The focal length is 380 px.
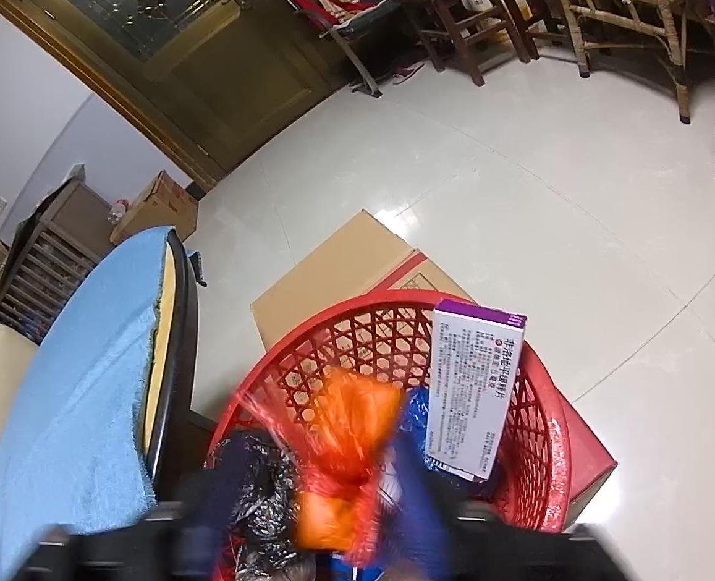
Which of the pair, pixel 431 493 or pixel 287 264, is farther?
pixel 287 264

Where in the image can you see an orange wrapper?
[358,416]

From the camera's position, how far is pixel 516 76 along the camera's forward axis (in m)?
1.392

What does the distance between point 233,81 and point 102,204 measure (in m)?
1.226

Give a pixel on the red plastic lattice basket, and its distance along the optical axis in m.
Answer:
(544,397), 0.177 m

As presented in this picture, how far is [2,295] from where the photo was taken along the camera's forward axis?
5.313 feet

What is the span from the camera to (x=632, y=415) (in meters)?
0.534

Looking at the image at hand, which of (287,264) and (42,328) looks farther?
(42,328)

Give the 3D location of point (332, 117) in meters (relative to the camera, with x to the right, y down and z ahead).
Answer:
(-0.126, -1.039, 2.090)

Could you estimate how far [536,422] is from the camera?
18.4 cm

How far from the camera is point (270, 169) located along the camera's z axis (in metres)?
2.111

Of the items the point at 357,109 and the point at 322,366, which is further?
the point at 357,109

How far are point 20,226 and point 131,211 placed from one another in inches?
30.31

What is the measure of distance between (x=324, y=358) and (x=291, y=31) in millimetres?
2493

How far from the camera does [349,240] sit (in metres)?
0.542

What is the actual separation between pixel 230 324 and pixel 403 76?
1.663 metres

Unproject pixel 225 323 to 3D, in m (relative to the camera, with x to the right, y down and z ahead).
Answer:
(-0.511, 0.123, 1.400)

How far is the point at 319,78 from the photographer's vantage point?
2308 mm

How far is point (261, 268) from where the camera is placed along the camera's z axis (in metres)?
1.498
